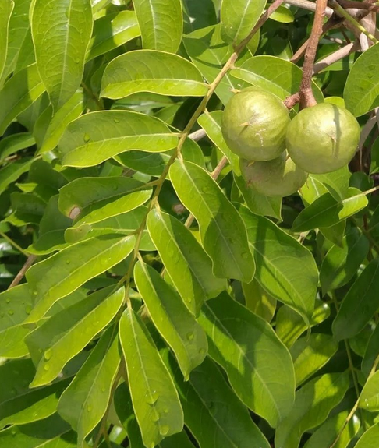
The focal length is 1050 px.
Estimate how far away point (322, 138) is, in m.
0.45
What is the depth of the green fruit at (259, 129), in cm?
45.9
